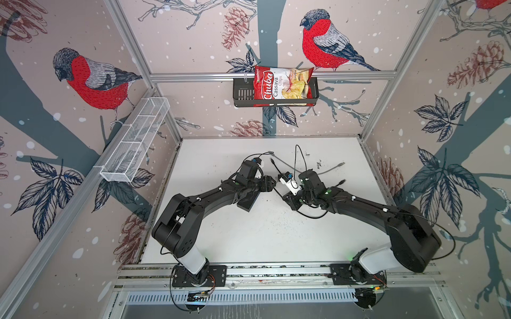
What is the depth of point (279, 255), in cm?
81.1
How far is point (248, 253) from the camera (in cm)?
80.8
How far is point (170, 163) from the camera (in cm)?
118.6
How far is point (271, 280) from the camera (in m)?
0.734
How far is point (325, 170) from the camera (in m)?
1.089
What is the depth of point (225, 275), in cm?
73.8
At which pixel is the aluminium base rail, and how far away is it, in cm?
(307, 275), 75.4 cm
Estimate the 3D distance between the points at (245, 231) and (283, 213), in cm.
19.4
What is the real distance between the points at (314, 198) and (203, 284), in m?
0.522
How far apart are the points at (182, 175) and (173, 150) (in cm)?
26.3
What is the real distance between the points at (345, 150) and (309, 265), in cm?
70.6
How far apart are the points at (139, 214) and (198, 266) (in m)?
0.451
